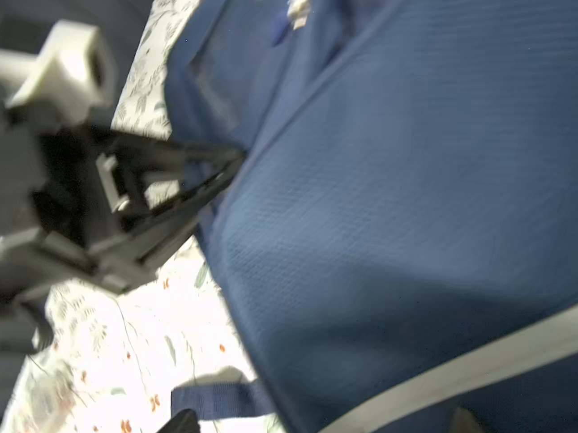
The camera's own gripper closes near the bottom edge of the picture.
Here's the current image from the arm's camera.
Is the blue fabric at [233, 400] on the left or right of the gripper as seen in the photo? -> left
